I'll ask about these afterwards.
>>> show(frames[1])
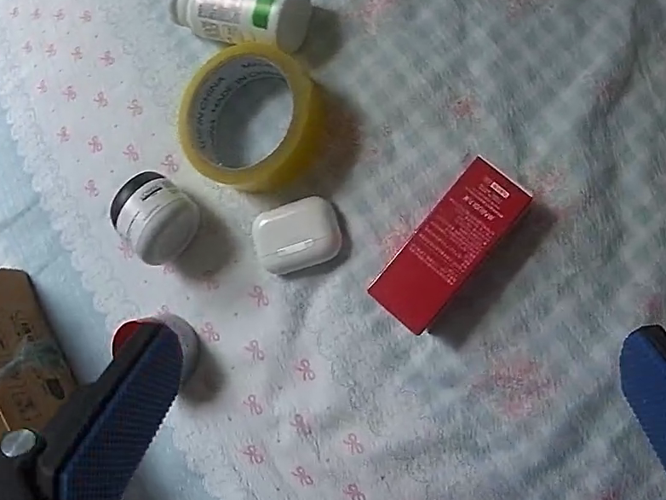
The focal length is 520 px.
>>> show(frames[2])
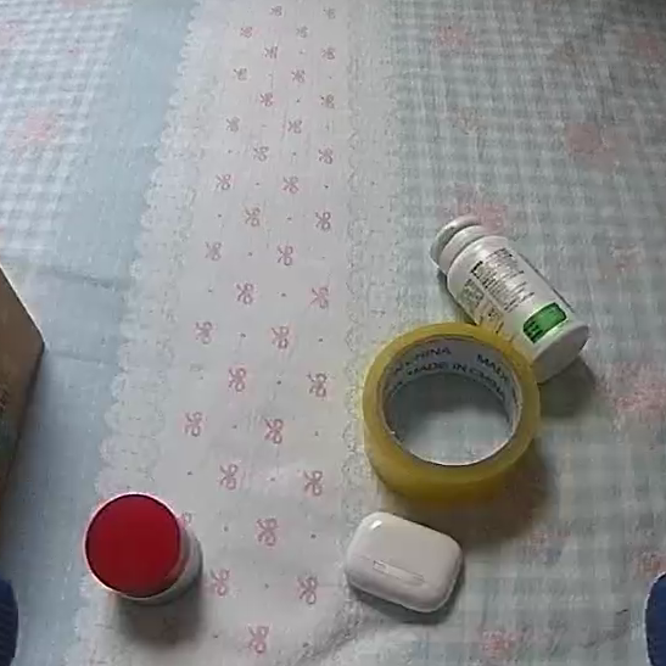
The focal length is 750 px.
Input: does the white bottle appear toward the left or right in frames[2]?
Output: Right.
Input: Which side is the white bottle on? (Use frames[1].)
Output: Left.
